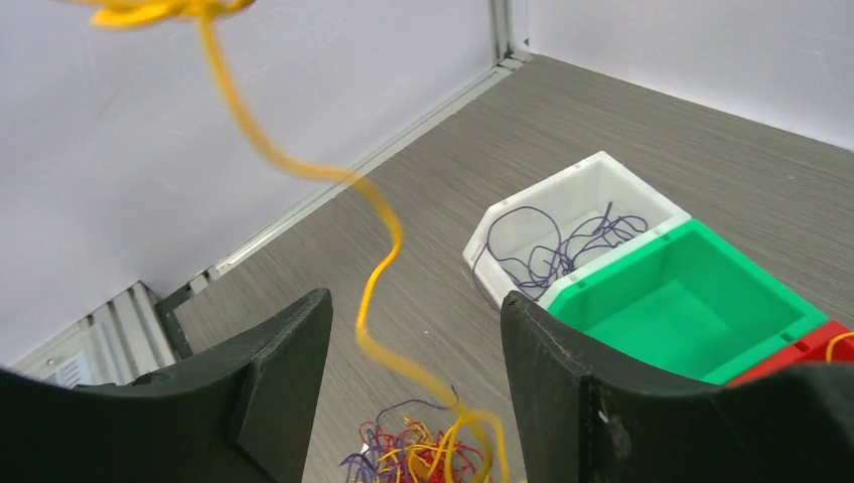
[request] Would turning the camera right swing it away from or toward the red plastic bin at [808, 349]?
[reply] Toward
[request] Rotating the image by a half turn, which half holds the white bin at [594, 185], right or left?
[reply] Left
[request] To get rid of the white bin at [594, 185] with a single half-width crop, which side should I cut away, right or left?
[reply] Right
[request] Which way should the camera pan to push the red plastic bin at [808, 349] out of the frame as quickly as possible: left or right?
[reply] Left
